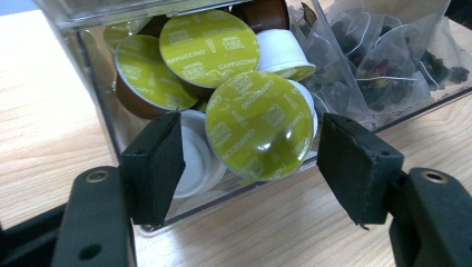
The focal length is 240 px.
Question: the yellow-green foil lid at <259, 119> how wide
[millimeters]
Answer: I'd estimate 51 mm.

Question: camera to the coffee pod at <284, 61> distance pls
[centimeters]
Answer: That's 14 cm.

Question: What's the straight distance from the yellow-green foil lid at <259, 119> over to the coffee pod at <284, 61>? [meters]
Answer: ~0.05 m

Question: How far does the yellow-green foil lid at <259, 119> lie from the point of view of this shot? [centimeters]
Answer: Estimated at 11 cm.

